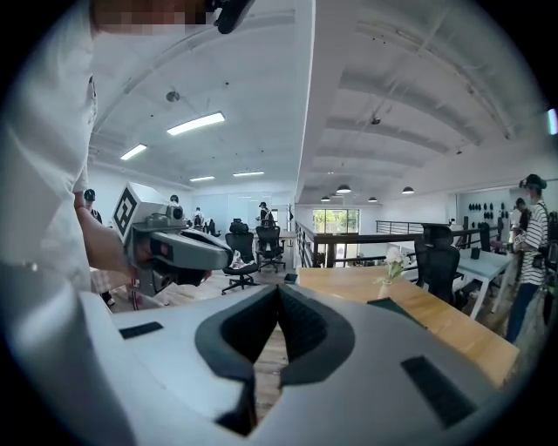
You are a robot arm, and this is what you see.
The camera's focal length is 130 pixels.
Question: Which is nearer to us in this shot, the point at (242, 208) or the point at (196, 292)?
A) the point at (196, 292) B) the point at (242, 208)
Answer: A

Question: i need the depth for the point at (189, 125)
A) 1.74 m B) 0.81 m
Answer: A

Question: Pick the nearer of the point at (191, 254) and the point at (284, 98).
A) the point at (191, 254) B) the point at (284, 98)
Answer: A

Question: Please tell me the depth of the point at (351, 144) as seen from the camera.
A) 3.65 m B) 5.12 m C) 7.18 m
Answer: A

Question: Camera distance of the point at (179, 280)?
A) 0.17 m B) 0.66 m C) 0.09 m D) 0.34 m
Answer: A

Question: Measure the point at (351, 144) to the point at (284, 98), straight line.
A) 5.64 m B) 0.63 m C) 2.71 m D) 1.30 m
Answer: C

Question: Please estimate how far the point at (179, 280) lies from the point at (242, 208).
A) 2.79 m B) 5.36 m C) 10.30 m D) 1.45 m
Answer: B

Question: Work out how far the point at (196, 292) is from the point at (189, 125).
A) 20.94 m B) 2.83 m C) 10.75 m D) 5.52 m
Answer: B

